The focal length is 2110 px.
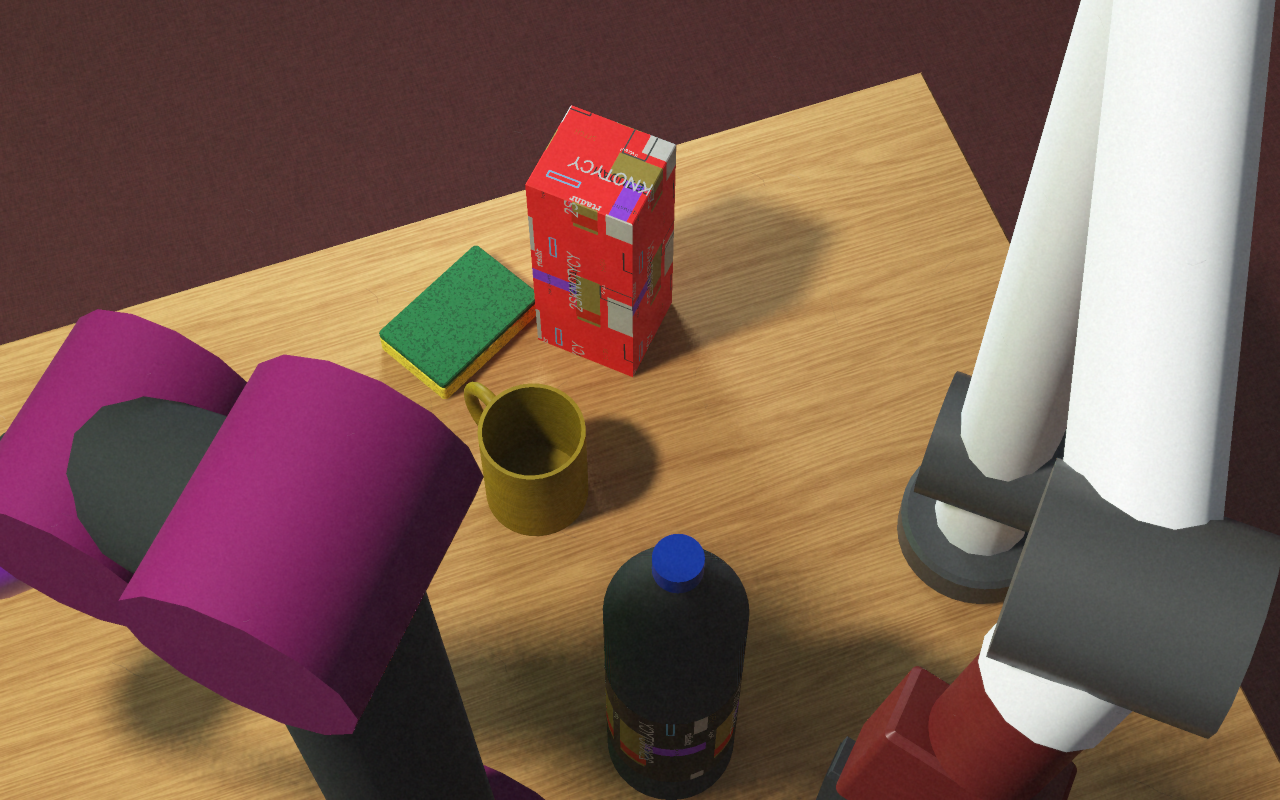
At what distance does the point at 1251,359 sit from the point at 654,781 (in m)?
1.341

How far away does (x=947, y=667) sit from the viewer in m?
1.496

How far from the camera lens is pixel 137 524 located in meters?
0.882

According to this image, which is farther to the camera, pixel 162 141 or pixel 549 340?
pixel 162 141

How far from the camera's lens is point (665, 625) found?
1223 millimetres

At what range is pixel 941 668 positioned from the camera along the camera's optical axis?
1496mm

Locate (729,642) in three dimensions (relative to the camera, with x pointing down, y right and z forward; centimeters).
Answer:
(14.3, 5.3, 124.7)

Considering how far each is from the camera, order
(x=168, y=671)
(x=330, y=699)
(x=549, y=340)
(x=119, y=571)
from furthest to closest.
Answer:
(x=549, y=340)
(x=168, y=671)
(x=119, y=571)
(x=330, y=699)

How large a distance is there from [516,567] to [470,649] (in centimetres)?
7.1

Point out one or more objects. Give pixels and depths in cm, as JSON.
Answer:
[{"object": "box", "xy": [602, 239], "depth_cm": 145.1}, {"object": "sponge", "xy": [459, 322], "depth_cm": 160.0}]

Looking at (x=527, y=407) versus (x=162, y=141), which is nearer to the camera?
(x=527, y=407)

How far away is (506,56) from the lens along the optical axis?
2.720 m

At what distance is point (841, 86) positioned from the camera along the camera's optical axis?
2699 millimetres

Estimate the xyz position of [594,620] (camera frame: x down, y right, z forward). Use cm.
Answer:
(15.8, -3.3, 151.3)

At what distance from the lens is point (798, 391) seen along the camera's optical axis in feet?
5.251

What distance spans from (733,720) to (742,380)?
31.7 cm

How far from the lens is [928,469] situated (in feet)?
4.609

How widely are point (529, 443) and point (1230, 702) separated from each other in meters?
0.813
